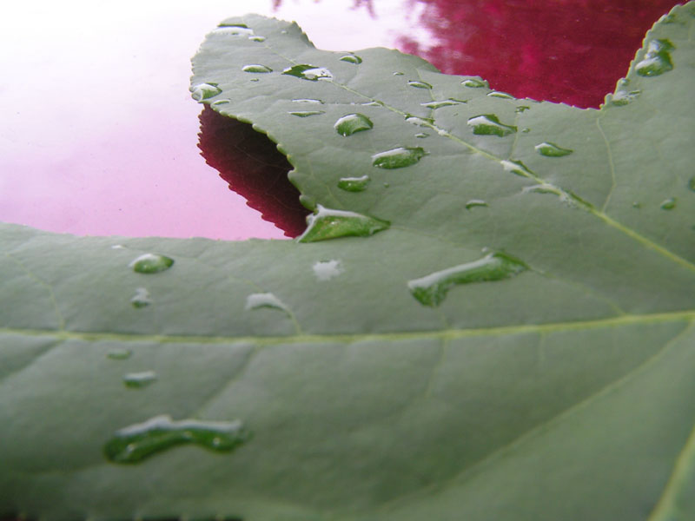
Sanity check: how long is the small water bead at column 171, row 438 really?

The estimated length of the small water bead at column 171, row 438 is 13 millimetres.

